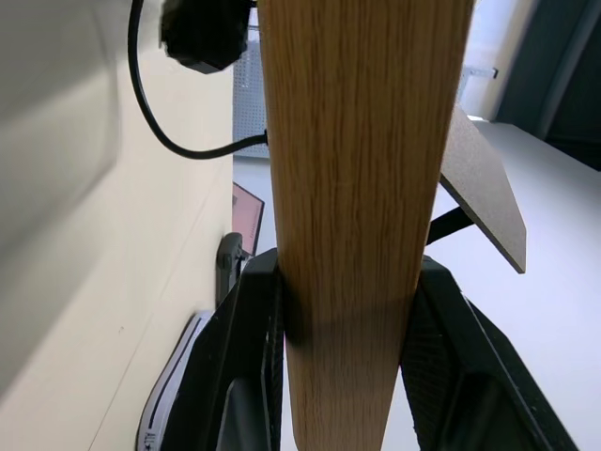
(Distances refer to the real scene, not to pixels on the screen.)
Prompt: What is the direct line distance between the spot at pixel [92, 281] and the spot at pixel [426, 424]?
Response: approximately 23.0 centimetres

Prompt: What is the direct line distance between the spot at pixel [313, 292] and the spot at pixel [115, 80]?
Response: approximately 22.8 centimetres

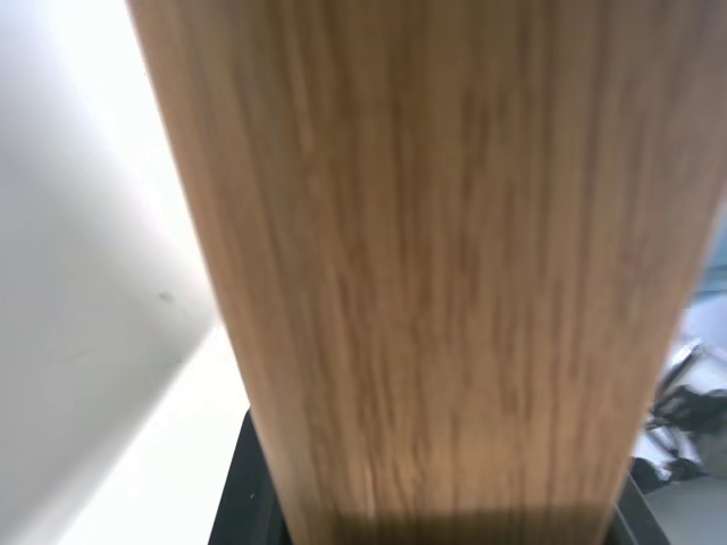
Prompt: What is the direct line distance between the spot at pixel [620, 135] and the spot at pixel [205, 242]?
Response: approximately 3.7 centimetres

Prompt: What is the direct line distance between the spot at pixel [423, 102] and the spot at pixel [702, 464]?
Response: approximately 34.9 centimetres

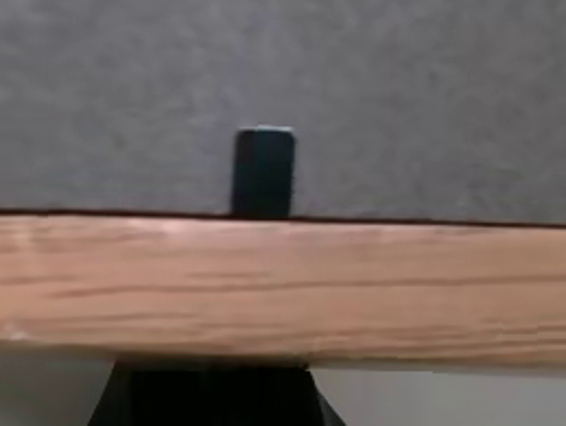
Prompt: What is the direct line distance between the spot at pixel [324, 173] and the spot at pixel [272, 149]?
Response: approximately 0.4 centimetres

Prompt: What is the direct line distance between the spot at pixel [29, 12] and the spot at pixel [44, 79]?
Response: approximately 0.6 centimetres

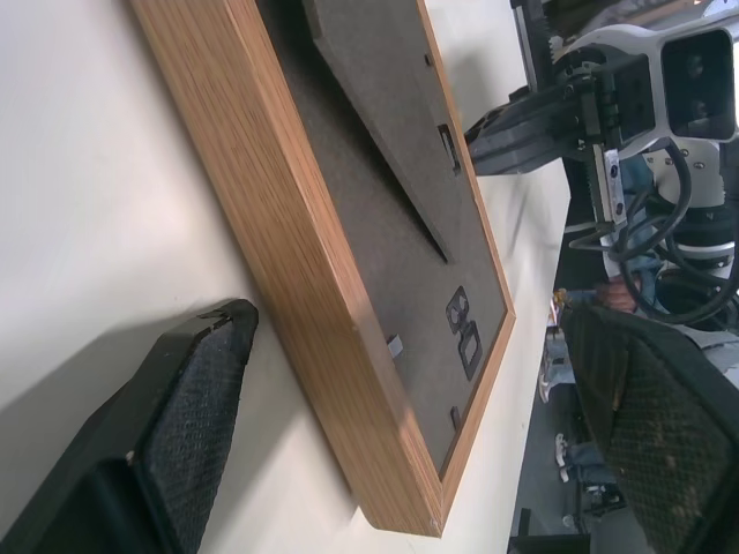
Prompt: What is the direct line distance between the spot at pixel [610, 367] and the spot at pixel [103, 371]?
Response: approximately 8.7 centimetres

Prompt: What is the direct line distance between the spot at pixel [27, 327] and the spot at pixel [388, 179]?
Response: approximately 8.1 centimetres

